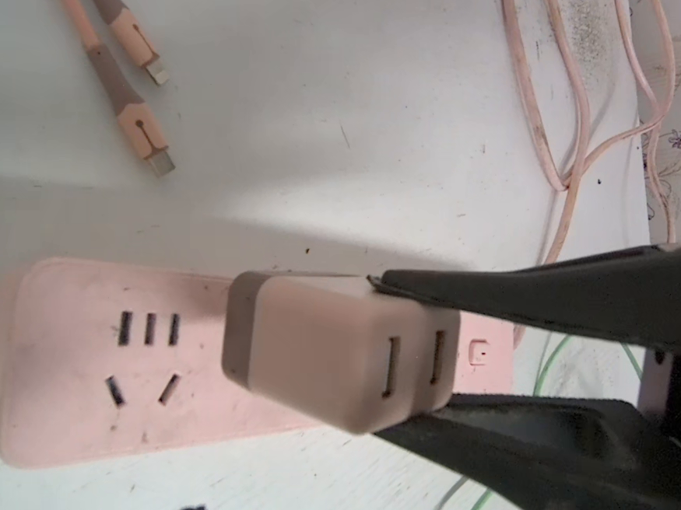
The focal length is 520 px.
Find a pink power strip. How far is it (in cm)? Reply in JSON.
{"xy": [101, 376], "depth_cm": 12.8}
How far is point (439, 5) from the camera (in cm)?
29.2
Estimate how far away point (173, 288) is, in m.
0.143
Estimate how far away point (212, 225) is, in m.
0.179
